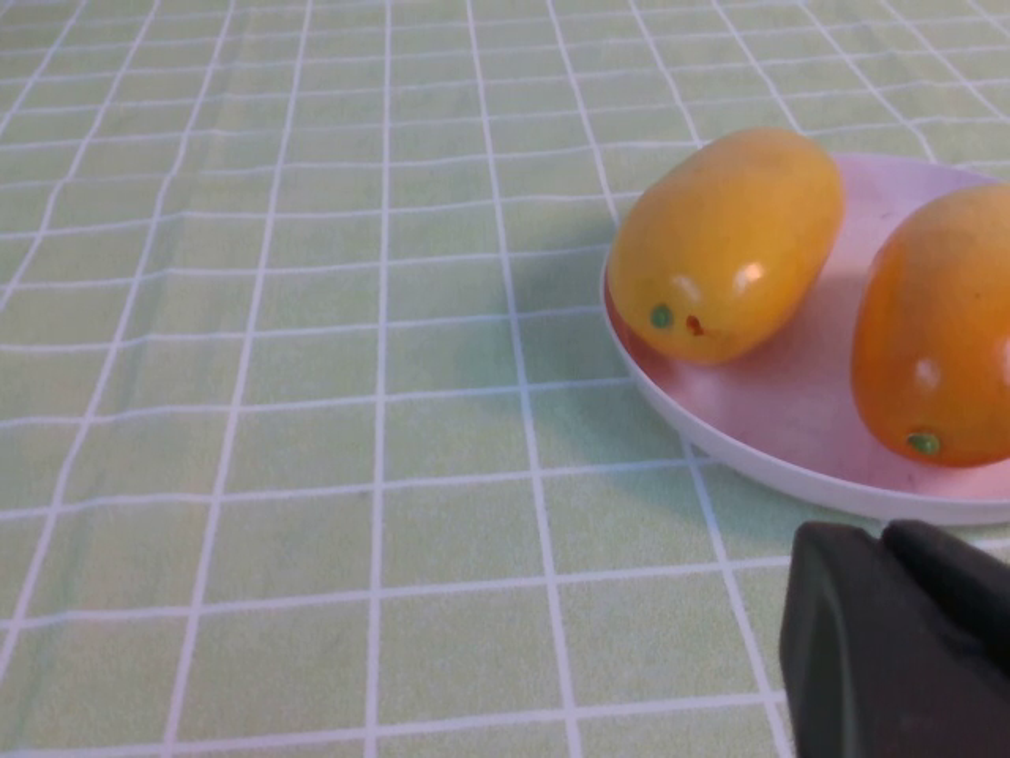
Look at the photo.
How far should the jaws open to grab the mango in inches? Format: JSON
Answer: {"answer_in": 2.2}
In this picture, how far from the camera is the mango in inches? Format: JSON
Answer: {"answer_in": 10.6}
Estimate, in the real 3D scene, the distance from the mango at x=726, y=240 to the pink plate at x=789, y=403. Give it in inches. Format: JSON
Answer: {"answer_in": 2.4}
